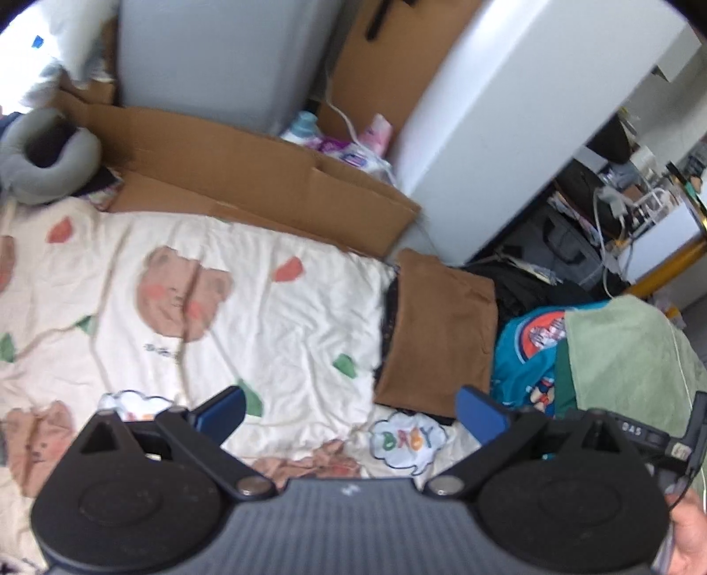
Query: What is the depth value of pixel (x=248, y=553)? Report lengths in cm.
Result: 3.8 centimetres.
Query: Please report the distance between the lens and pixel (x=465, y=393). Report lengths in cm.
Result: 12.6 centimetres.
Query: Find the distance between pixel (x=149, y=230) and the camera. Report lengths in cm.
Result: 59.0 centimetres.
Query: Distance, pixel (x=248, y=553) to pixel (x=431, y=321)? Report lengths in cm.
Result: 58.5 centimetres.
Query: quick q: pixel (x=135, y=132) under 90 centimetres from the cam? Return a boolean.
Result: True
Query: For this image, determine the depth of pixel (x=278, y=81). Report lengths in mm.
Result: 502 millimetres.
